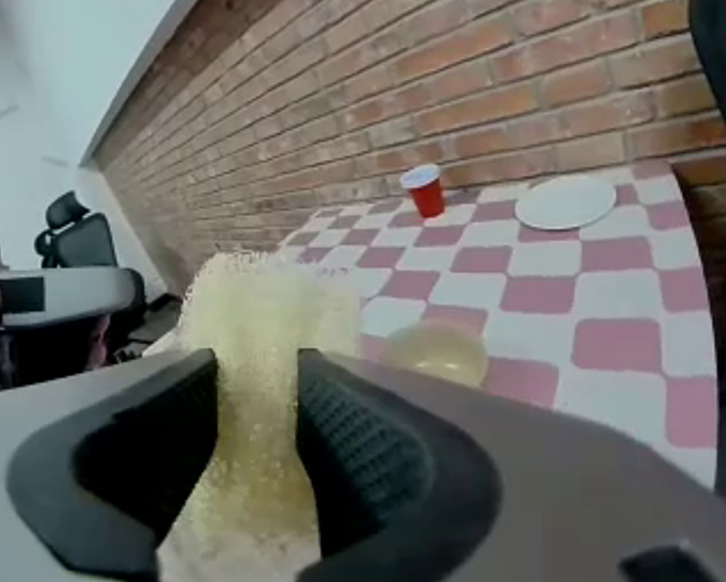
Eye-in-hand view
At what distance from the camera does the surface at (310, 372) appear (cm)? Leave out the unit.
11.1

Find the yellow sponge and give the pixel. (Use can't see it if it's out of view.)
(255, 347)

Can you tell me which is farther away, the surface at (337, 388) or the surface at (221, 354)?
surface at (221, 354)

